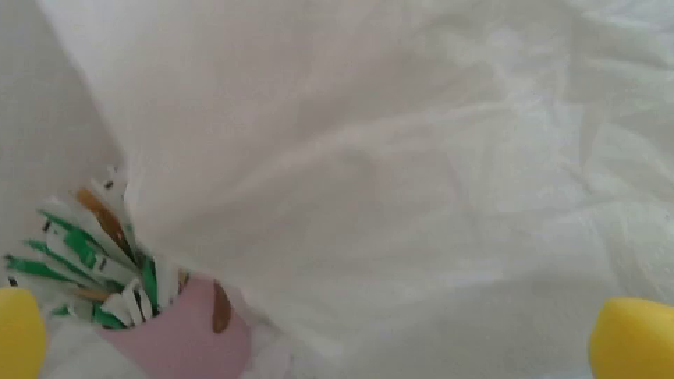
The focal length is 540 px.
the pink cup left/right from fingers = left by 0.110 m
